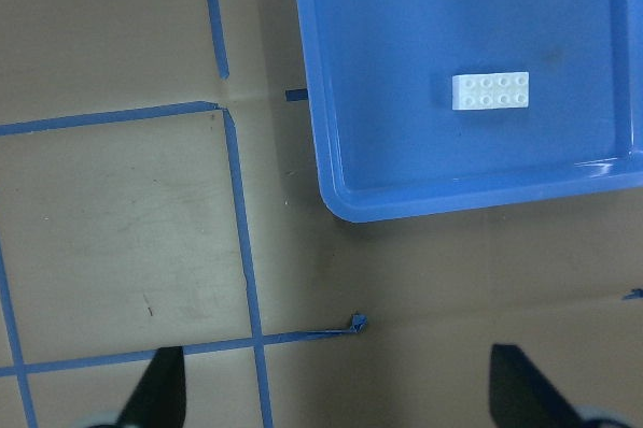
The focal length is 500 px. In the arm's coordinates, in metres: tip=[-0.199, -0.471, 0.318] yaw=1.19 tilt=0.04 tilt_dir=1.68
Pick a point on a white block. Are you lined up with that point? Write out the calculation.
White block: pixel (490, 89)
Spot straight below the gripper: (304, 199)
Error right in the picture ≈ 0.170 m
Error up in the picture ≈ 0.102 m
Picture right, in the arm's axes = (cos(yaw), sin(yaw)) = (cos(1.19), sin(1.19)) = (0.372, 0.928)
Picture up, in the arm's axes = (-sin(yaw), cos(yaw)) = (-0.928, 0.372)
Move = error right * picture right + error up * picture up = 0.170 * (0.372, 0.928) + 0.102 * (-0.928, 0.372) = (-0.031, 0.196) m
Target = tip + move = (-0.199, -0.471) + (-0.031, 0.196) = (-0.230, -0.275) m
Length of the move = sqrt((-0.031)^2 + 0.196^2) = 0.198 m
Lined up (within 0.02 m)? 0.198 >= 0.02, so no
